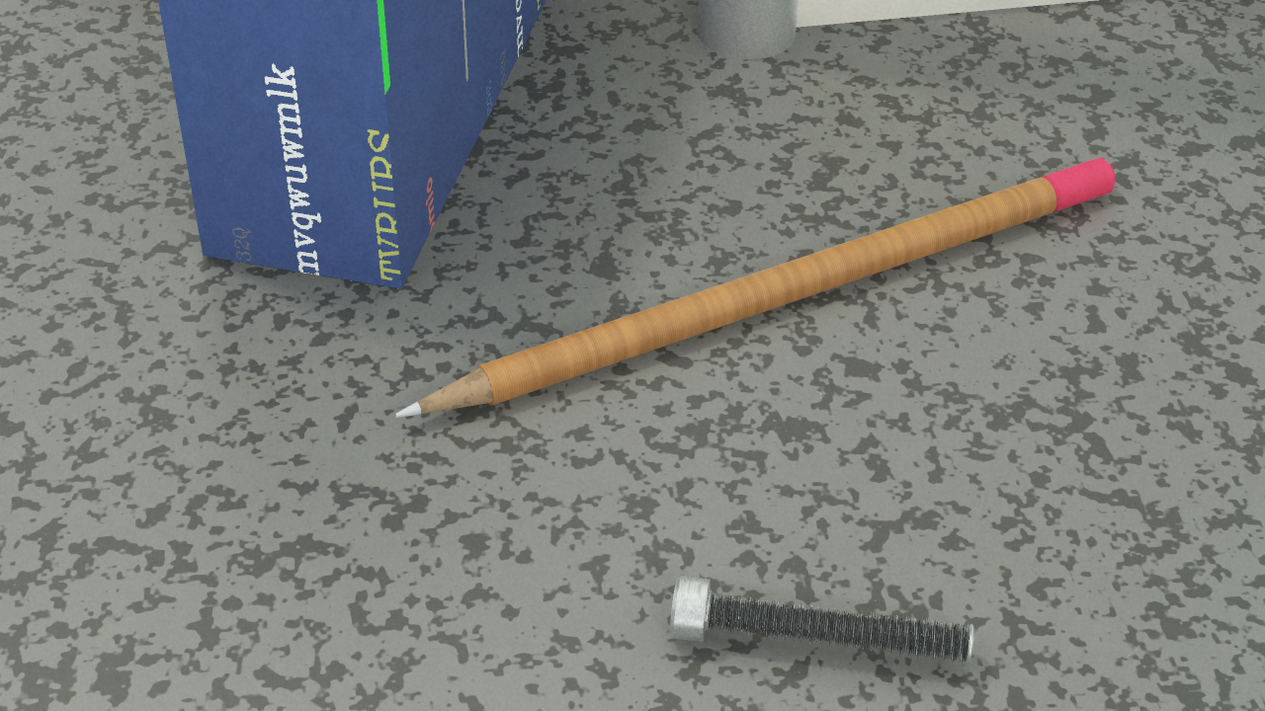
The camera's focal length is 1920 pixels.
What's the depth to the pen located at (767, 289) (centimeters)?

33.7 cm

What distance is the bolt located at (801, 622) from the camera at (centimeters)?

28.1 cm

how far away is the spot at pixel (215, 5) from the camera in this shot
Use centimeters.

31.1 cm

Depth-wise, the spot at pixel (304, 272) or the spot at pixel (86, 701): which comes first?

the spot at pixel (86, 701)

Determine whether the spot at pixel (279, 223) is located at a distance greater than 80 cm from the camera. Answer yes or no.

no

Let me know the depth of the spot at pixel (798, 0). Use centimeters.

40.1 cm

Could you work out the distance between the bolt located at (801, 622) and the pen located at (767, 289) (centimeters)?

7.5 cm

